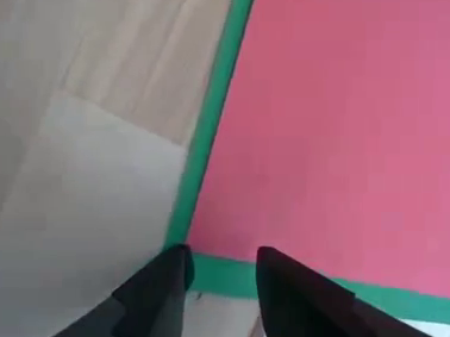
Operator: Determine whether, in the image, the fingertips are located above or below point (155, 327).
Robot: above
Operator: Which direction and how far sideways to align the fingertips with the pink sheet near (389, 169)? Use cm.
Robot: 5.5 centimeters to the right
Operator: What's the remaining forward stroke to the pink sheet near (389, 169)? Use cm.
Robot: approximately 2.7 centimeters
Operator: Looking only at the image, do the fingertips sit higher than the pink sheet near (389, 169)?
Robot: no
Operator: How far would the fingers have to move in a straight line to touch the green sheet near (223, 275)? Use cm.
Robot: approximately 0.3 centimeters
